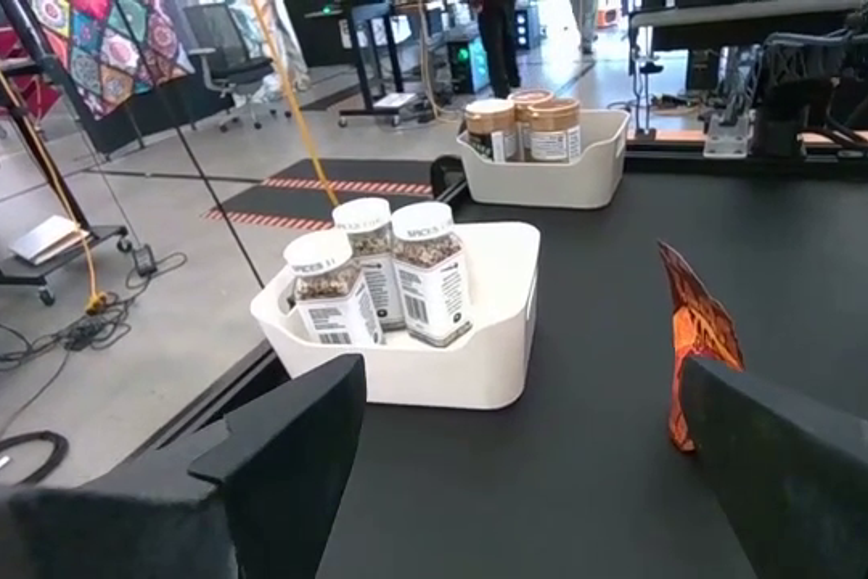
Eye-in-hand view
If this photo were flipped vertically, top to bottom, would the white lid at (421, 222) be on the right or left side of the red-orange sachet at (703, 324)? Left
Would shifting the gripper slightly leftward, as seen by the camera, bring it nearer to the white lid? Yes
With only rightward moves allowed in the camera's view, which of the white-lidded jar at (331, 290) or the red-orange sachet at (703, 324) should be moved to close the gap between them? The white-lidded jar
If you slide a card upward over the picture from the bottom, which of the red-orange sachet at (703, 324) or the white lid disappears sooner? The red-orange sachet
